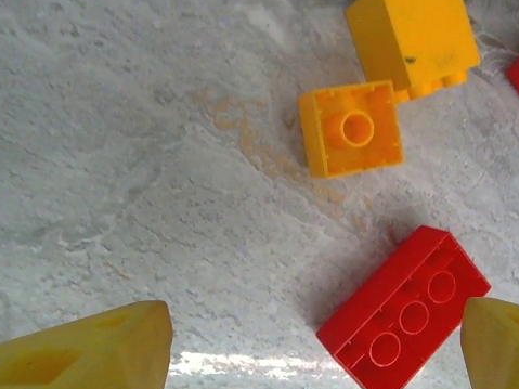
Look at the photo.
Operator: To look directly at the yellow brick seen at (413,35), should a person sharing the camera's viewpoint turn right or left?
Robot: Right
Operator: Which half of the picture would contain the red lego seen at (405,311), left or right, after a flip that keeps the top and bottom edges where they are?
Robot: Left
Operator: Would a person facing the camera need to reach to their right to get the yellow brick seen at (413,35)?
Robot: No
